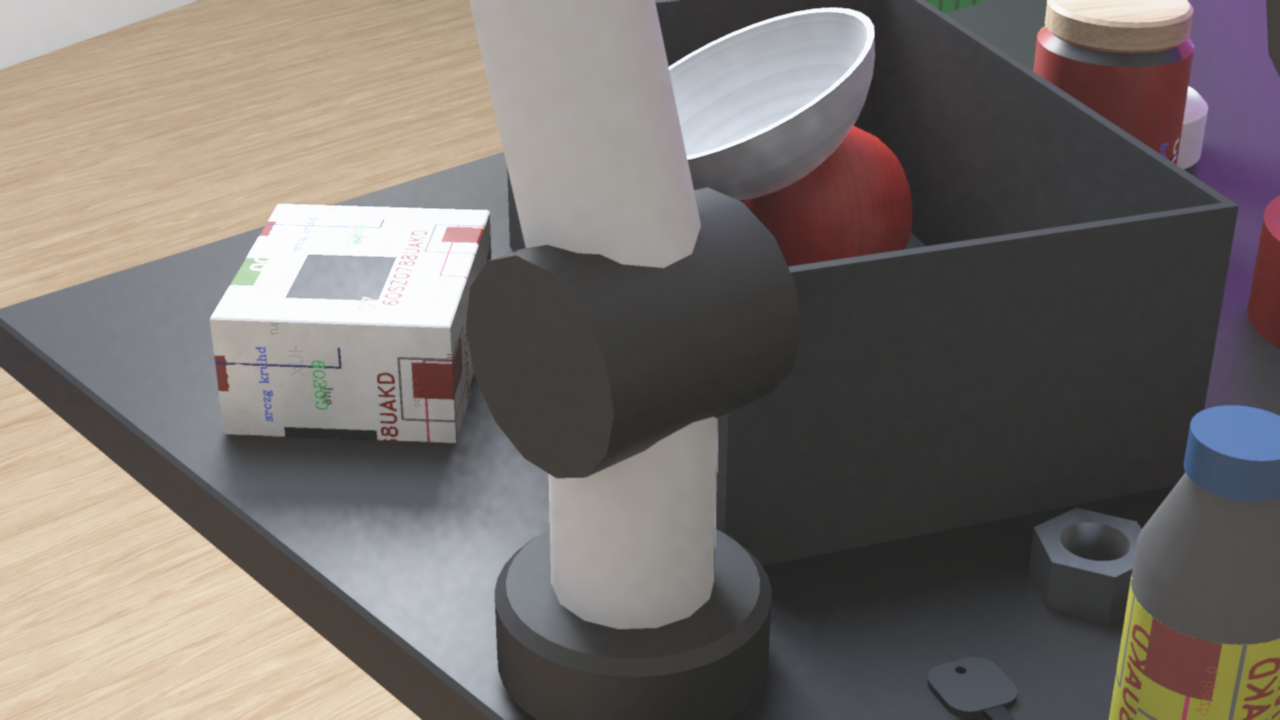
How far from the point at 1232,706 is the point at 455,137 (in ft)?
9.505

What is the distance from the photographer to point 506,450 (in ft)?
2.509

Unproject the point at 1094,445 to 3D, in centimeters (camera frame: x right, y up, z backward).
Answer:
(17.5, -3.3, -71.9)

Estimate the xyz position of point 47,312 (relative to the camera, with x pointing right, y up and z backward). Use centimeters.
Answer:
(-27.7, 2.2, -87.3)

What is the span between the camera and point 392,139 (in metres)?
3.332

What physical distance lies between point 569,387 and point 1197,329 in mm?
284

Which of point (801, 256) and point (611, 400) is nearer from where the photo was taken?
point (611, 400)

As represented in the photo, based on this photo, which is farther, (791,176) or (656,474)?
(791,176)

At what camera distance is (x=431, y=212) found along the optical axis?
2.756 ft

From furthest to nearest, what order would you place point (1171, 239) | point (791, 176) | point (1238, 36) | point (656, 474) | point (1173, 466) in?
point (1238, 36) → point (791, 176) → point (1173, 466) → point (1171, 239) → point (656, 474)

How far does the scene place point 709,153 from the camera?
76.9 centimetres

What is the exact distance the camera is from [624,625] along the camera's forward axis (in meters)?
0.600

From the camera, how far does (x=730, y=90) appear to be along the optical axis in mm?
873

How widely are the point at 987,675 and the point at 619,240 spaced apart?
0.207 meters

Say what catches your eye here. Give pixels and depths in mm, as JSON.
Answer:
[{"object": "bowl", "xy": [766, 92], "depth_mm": 869}, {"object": "nut", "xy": [1084, 564], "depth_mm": 659}]

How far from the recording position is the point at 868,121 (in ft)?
3.174

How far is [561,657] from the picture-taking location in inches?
23.28

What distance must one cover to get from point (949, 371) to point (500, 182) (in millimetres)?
393
